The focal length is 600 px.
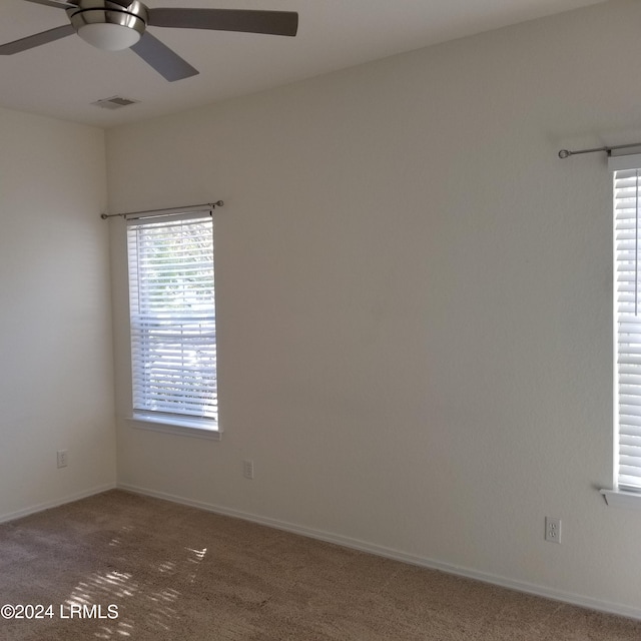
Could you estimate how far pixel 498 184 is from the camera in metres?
2.92

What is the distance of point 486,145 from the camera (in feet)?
9.65

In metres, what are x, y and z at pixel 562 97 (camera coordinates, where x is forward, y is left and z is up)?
(2.74, -1.10, 1.02)

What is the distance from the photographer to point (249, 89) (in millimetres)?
3697

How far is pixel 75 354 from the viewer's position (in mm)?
4418

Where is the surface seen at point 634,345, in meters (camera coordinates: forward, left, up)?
(2.64, -1.38, -0.11)

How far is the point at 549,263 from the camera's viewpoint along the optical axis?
2797mm

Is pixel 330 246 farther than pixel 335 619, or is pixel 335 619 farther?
pixel 330 246

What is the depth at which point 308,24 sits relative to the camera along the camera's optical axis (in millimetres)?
2770

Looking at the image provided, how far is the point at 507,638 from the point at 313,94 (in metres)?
2.94

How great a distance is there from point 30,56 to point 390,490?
298cm

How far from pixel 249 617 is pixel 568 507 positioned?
155 cm

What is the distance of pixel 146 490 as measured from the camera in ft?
14.7

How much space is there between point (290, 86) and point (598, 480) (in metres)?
2.71

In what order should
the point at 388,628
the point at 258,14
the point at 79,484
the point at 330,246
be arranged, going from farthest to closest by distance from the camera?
the point at 79,484 → the point at 330,246 → the point at 388,628 → the point at 258,14

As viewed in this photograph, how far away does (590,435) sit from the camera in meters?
2.72

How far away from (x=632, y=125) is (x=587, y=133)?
181 mm

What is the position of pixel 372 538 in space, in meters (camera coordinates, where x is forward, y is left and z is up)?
(3.39, -0.29, -1.23)

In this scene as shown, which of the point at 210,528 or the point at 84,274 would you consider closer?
the point at 210,528

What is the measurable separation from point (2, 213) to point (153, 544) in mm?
2347

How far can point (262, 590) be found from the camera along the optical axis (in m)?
2.95

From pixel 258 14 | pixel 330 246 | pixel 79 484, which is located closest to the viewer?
pixel 258 14

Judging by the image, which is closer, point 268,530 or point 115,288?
point 268,530
